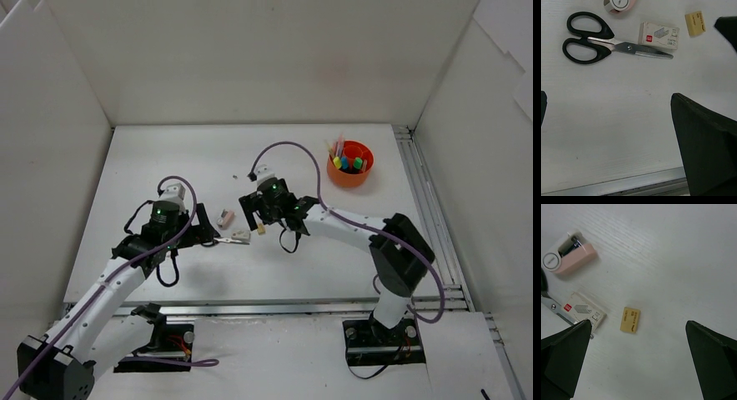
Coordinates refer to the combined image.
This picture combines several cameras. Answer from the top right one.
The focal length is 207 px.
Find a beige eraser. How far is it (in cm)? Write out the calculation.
Pixel: (694, 25)
Edges: (692, 12), (698, 35)
Size in pixels = √((698 - 692)² + (35 - 12)²) = 24 px
Physical size ≈ 3.4 cm
Distance = focal length × physical size / size in pixels = 207 × 3.4 / 24 = 29.3 cm
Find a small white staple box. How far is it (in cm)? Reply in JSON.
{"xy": [660, 35], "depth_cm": 27.7}
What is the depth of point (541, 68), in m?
0.249
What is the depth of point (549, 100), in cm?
25.5
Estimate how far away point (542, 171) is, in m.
0.260
